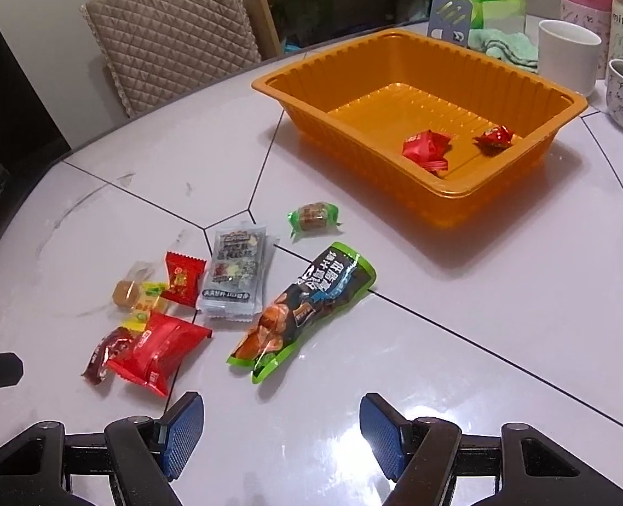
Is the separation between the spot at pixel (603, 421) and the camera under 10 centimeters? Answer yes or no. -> no
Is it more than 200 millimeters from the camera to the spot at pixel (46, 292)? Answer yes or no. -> yes
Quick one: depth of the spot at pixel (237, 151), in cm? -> approx. 44.7 centimeters
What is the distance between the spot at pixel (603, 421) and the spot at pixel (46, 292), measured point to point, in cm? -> approx. 49.7 centimeters
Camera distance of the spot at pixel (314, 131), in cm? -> approx. 39.8 centimeters
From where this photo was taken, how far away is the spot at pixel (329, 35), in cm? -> approx. 128.5 centimeters
